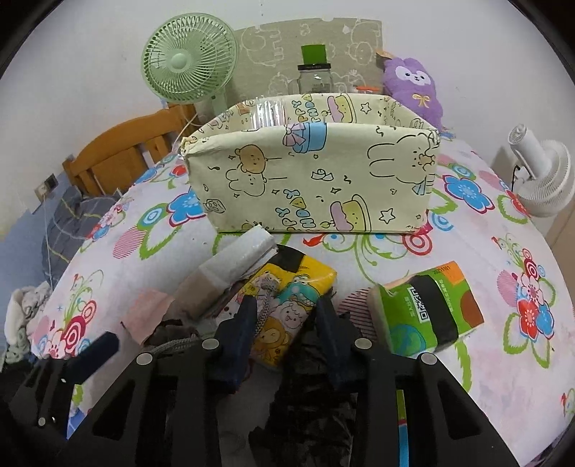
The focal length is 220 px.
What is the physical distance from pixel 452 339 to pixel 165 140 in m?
0.83

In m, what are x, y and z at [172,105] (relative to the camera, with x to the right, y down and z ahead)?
(-0.335, -0.418, 0.495)

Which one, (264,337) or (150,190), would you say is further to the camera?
(150,190)

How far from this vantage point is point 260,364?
0.12 metres

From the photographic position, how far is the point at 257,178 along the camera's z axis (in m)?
0.15

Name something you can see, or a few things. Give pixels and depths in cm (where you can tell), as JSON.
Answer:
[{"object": "white roll", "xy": [244, 257], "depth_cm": 16.6}, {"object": "purple plush", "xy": [413, 86], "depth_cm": 32.5}, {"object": "yellow cartoon tissue pack", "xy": [287, 305], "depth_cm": 12.3}, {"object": "cream cartoon-print box", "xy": [316, 179], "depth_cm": 14.9}, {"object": "green fan", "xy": [187, 58]}, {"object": "green tissue pack", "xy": [427, 310], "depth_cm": 10.3}]

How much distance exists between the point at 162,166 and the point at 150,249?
0.895 ft

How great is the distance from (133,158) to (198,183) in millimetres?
782

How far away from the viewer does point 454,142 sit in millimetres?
321

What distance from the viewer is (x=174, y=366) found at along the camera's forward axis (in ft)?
0.21

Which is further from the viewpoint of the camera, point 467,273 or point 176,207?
point 176,207

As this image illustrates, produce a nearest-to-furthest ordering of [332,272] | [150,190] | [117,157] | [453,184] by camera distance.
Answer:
[332,272] → [453,184] → [150,190] → [117,157]

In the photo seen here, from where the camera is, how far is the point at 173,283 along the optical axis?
0.18m

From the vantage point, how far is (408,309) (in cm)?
10.6

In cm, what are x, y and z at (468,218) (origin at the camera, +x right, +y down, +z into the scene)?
(19.8, -3.0, 17.7)

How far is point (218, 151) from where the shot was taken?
137mm

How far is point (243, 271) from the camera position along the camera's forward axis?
165mm

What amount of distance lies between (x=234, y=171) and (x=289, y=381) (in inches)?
5.47
